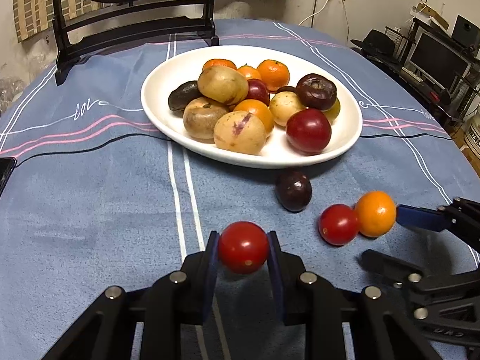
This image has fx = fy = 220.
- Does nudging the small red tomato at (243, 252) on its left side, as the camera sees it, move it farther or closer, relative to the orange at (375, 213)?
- Closer.
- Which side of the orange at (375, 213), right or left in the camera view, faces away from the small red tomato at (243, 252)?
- Right.
